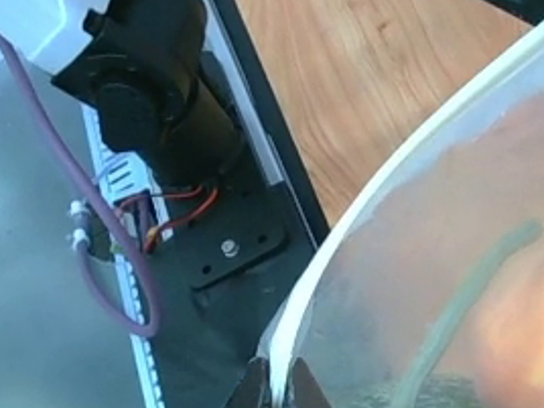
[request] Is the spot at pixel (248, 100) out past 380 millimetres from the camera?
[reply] yes
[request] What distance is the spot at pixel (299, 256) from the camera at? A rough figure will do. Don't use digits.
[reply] four hundred seventy-four millimetres
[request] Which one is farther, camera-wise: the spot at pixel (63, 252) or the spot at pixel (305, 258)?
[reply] the spot at pixel (63, 252)
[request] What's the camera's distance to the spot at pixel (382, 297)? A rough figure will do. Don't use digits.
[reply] one hundred thirty-six millimetres
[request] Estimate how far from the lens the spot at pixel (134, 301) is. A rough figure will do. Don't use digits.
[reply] five hundred ten millimetres
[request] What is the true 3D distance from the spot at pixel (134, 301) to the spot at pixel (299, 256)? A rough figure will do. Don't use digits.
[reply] one hundred sixteen millimetres
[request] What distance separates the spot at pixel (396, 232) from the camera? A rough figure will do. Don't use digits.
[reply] one hundred thirty-one millimetres
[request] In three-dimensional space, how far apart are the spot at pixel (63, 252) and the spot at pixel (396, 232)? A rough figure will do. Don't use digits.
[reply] four hundred sixty-nine millimetres
